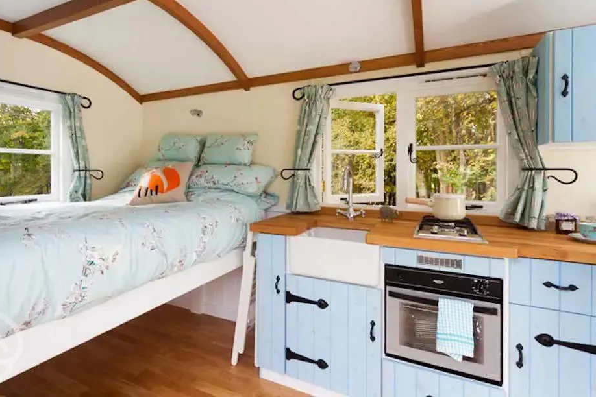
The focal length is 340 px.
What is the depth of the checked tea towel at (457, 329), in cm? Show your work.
Edge pixels: (457, 299), (457, 361)
Physical span ~ 29.1 cm
Span in pixels = 361 - 299 = 62 px
Depth = focal length * physical span / span in pixels = 340 * 29.1 / 62 = 159.6 cm
